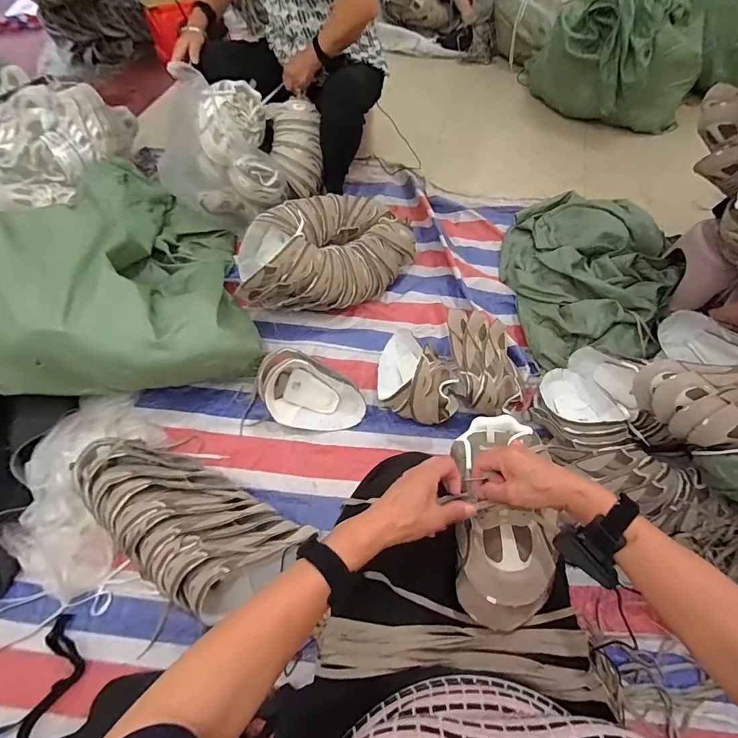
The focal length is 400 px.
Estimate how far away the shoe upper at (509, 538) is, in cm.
50.5
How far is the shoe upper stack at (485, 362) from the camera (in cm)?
99.3
